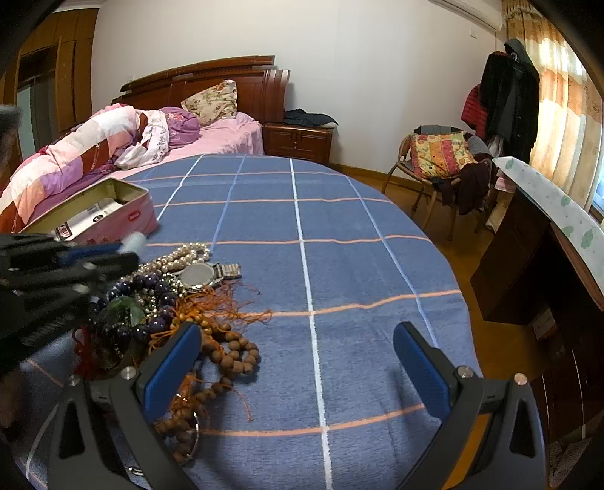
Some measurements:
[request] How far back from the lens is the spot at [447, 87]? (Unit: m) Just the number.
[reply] 1.30
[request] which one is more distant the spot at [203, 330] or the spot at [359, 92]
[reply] spot at [359, 92]
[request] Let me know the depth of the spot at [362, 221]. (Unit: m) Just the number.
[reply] 0.27
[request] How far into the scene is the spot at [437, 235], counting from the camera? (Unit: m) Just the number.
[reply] 1.41
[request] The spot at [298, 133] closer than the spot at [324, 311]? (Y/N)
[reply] N
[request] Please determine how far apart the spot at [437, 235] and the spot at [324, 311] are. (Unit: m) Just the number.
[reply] 1.59
